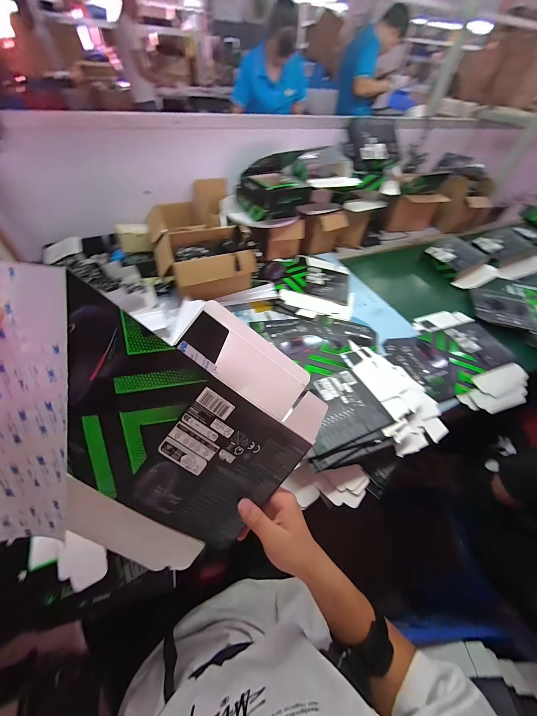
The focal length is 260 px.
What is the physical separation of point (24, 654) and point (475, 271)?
2.00m

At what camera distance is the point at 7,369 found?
0.25 metres

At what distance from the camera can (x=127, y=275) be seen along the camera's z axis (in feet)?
2.74

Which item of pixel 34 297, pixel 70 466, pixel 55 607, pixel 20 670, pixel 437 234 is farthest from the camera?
pixel 437 234

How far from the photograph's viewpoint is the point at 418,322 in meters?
0.85

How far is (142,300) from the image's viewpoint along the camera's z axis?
2.455 ft

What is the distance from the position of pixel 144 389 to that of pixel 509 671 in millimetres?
1118

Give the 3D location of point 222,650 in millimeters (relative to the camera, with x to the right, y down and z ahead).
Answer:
(-72, 455, 397)

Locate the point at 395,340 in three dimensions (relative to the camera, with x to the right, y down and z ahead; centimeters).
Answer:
(38.8, -5.4, 78.1)

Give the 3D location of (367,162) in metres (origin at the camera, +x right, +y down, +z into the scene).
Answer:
(0.375, -0.743, 0.970)

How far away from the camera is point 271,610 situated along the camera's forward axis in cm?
46.7

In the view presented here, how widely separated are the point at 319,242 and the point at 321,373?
0.67 m

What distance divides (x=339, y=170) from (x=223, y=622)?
130.9 cm

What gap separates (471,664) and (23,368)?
111.4 centimetres

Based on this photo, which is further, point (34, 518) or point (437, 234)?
point (437, 234)

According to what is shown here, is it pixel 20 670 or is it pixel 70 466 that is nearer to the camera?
pixel 70 466

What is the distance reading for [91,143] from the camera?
782 millimetres

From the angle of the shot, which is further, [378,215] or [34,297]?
[378,215]

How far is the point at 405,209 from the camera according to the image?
1178mm

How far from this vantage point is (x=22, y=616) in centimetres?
38.1

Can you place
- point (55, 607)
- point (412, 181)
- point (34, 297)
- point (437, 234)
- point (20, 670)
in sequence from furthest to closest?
1. point (437, 234)
2. point (412, 181)
3. point (20, 670)
4. point (55, 607)
5. point (34, 297)

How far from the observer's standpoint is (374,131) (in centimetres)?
92.6

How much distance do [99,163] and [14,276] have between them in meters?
0.86
